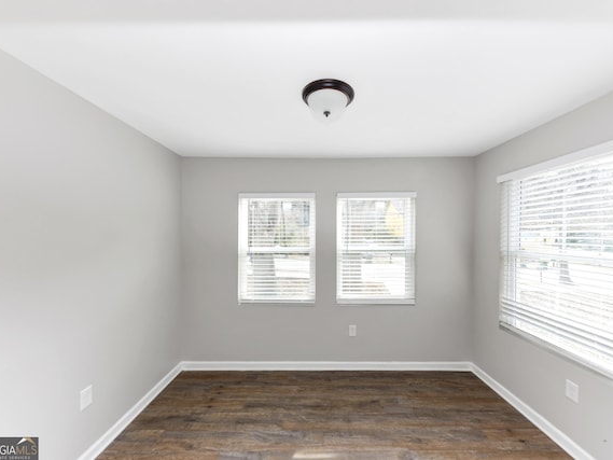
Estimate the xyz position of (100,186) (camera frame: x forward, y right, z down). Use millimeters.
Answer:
(2118, -1449, -304)

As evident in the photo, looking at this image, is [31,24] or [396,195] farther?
[396,195]

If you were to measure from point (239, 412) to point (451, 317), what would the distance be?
2.40m

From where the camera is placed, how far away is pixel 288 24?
3.92 feet

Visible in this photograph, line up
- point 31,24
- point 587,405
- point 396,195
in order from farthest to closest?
1. point 396,195
2. point 587,405
3. point 31,24

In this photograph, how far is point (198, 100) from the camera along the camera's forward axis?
75.8 inches

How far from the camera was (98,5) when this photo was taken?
112 cm

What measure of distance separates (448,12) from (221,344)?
344 cm

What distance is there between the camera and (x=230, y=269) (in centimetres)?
336

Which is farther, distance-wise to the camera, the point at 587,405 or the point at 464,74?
the point at 587,405

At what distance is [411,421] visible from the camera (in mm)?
2371

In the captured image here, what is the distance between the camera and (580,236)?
1.98m

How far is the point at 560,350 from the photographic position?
2.11 m

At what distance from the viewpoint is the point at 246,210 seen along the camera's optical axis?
3.41 meters

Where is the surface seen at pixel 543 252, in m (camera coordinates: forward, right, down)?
(2.32, 1.91, 0.18)

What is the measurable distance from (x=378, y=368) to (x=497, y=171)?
2.42 m

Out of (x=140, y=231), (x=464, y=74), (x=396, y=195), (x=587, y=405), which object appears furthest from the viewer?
(x=396, y=195)

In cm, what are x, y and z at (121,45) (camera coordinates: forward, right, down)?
(136, -84, -83)

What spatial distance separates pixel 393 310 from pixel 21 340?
9.94 feet

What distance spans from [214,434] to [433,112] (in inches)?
113

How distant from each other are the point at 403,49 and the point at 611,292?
6.38 feet

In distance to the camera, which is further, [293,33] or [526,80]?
[526,80]

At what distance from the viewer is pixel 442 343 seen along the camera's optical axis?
10.7ft
